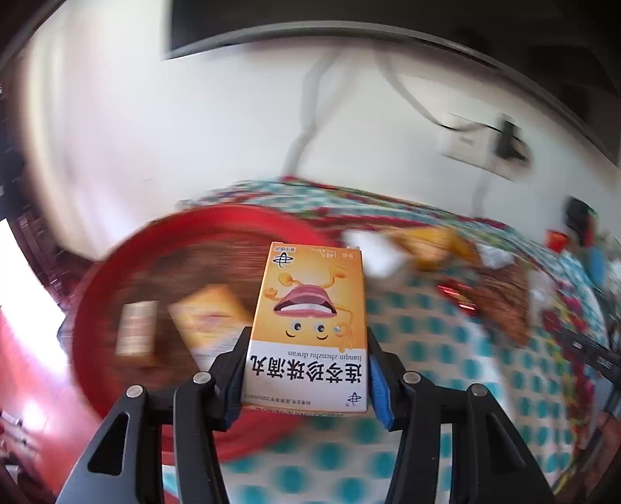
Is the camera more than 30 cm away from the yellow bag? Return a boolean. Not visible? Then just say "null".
false

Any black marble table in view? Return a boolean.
false

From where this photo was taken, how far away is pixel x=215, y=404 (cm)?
Roughly 6.3 cm.

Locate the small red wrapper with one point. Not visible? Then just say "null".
x=458, y=298

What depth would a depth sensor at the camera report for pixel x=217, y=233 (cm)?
Depth: 34.2 cm.

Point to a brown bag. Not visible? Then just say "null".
x=500, y=302

